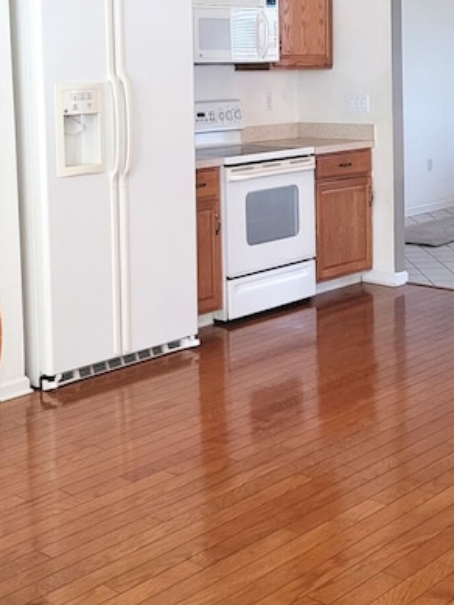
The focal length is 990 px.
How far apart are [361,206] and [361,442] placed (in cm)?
267

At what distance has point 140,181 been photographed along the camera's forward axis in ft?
15.2

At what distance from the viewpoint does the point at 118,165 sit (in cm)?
448

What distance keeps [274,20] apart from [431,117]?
347 centimetres

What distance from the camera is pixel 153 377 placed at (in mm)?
4614

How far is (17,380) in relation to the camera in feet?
14.5

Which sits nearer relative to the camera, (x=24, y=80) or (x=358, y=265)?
(x=24, y=80)

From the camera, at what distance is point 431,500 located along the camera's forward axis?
3.25 m

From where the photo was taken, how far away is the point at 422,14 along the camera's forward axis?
8531 mm

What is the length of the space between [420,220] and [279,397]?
468cm

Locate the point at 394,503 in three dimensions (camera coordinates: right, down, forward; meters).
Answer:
(0.53, 0.63, 3.24)

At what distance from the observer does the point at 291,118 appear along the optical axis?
21.5ft

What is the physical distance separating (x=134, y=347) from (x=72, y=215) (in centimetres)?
75

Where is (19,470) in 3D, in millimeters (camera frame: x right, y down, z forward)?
(-728, 580, 3598)

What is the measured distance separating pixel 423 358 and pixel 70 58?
7.02 ft

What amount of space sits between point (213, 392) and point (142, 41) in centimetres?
163

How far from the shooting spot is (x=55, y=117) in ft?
13.9

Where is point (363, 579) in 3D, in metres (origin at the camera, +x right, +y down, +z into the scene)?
(0.37, 0.74, 2.79)

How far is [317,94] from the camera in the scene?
21.2 ft

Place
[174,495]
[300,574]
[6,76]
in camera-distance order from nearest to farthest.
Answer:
[300,574], [174,495], [6,76]

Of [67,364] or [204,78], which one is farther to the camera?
[204,78]

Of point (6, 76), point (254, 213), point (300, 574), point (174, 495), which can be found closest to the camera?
point (300, 574)
